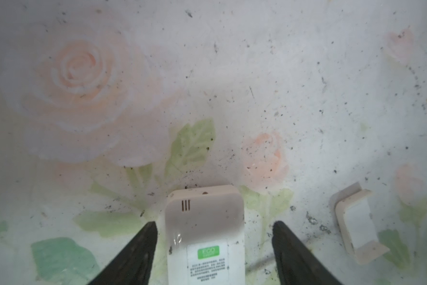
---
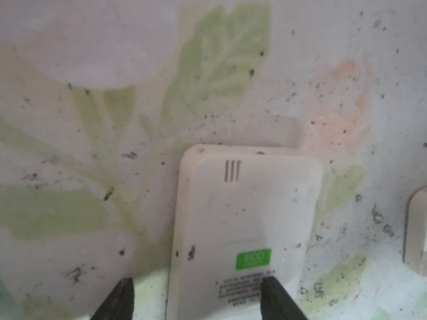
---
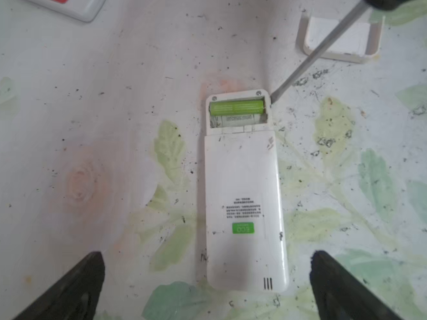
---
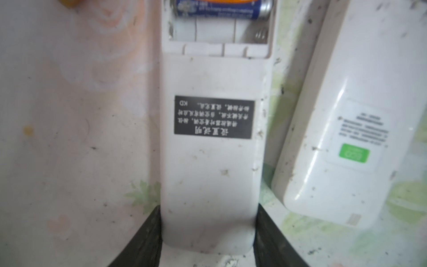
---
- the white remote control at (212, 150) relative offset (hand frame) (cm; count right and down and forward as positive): (+0.3, -4.6, +0.0)
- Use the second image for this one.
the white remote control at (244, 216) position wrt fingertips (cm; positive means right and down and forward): (+1.7, -3.1, +0.7)
